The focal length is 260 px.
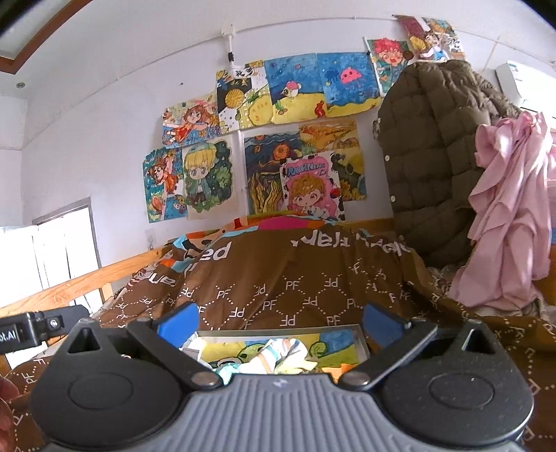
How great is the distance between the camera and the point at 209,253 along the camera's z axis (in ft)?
2.559

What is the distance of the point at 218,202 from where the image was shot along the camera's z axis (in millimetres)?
1196

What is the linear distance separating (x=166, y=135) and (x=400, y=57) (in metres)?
1.282

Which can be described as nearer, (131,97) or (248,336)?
(248,336)

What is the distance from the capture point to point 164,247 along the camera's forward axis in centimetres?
108.5

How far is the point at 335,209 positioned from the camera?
112.1 cm

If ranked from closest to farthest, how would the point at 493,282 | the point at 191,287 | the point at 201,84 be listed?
the point at 493,282
the point at 191,287
the point at 201,84

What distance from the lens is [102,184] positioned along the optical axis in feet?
4.214

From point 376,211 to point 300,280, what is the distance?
2.101ft

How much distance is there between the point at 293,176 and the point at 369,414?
3.706 feet

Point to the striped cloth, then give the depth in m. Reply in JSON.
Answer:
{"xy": [278, 355], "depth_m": 0.395}

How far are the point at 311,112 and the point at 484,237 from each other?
3.086 ft

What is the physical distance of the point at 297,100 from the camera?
107.6 cm

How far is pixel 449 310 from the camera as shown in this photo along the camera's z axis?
39.9 centimetres

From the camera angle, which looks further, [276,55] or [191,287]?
[276,55]

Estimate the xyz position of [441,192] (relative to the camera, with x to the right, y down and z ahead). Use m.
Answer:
(0.467, -0.141, 0.637)

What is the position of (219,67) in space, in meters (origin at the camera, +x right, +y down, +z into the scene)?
(-0.322, -0.906, 1.094)

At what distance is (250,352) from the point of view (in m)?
0.496
